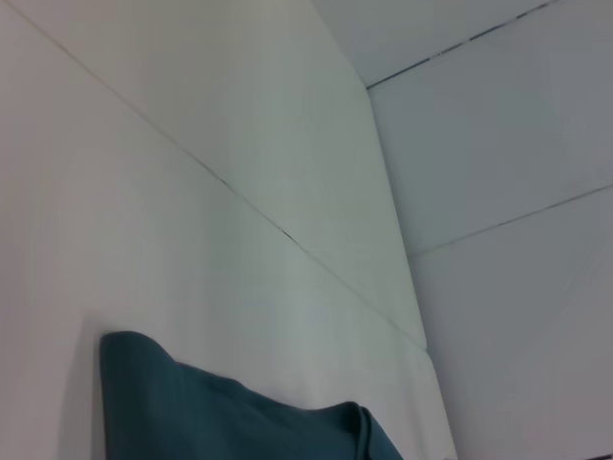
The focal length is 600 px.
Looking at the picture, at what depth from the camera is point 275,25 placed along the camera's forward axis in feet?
2.684

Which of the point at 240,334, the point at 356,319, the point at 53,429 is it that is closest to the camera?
the point at 53,429

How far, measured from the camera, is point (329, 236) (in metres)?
0.713

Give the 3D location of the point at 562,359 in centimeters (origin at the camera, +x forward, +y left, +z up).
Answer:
(88.7, -37.1, -18.8)

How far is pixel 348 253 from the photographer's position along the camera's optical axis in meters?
0.760

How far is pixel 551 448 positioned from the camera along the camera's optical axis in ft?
2.797

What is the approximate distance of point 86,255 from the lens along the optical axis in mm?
329

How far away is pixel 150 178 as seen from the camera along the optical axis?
1.347 ft

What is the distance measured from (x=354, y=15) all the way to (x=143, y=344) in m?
0.903

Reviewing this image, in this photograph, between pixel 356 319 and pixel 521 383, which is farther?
pixel 521 383

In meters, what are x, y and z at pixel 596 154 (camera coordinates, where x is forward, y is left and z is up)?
(0.970, -0.458, 0.120)

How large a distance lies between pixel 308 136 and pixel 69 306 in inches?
20.33

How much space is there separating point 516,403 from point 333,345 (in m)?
0.425

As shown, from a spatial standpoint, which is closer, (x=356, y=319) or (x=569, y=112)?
(x=356, y=319)

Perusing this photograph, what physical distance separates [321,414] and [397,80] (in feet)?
2.840

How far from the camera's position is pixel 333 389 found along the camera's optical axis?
56.8 cm

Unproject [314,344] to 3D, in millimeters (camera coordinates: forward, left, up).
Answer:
(563, -8, -107)

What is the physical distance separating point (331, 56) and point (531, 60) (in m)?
0.355

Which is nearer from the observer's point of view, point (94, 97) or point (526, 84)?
point (94, 97)

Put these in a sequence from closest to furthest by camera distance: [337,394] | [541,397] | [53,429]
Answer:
[53,429], [337,394], [541,397]

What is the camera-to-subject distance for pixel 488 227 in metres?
1.016

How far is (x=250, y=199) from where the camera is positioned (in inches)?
21.57

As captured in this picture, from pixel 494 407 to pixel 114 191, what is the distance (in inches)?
28.62
